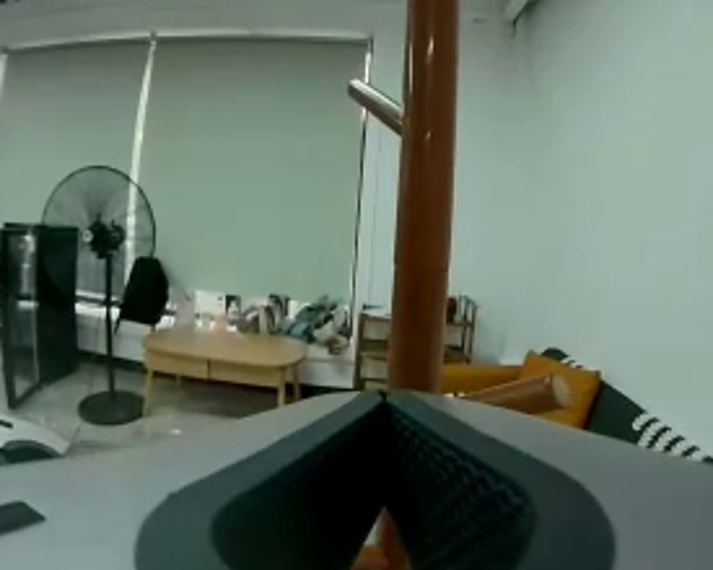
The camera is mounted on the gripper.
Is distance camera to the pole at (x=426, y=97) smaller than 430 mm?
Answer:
Yes.
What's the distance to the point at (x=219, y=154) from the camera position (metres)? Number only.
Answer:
2.558
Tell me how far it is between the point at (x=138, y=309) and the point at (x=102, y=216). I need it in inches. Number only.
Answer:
34.1
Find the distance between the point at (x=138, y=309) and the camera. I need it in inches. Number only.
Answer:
105.1
